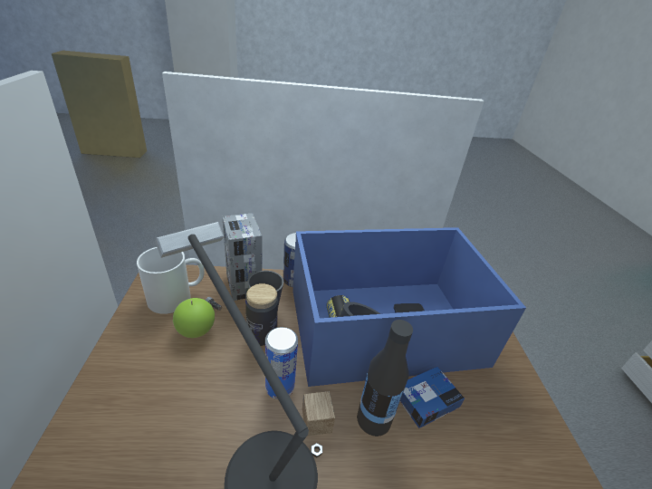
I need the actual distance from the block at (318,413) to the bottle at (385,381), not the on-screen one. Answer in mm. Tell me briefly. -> Close to 133 mm.
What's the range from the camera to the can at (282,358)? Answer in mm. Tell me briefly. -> Estimated at 586 mm.
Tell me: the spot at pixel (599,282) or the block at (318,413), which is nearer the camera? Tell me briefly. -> the block at (318,413)
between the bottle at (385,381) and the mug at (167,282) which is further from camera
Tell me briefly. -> I'd go with the mug.
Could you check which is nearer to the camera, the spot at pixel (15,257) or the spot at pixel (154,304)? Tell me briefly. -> The spot at pixel (15,257), I think.
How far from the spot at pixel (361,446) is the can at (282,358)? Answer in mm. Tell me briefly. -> About 196 mm.
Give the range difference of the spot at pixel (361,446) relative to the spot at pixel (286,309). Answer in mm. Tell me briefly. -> About -233 mm.
